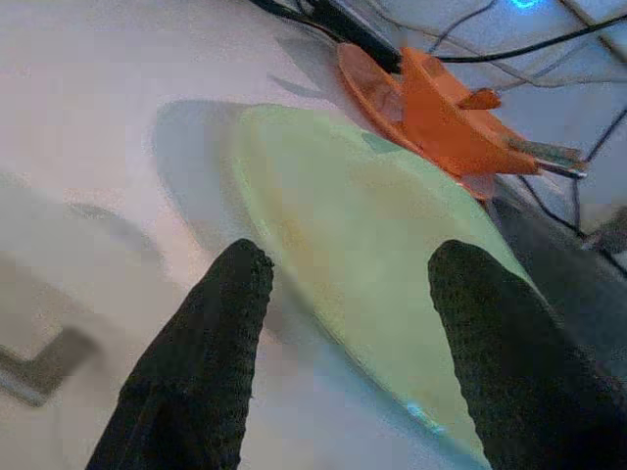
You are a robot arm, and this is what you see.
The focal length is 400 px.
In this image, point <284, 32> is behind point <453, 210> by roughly 93mm.
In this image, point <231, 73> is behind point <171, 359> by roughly 187mm.
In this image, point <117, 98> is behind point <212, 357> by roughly 106mm.
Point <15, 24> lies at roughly 163mm from the camera.
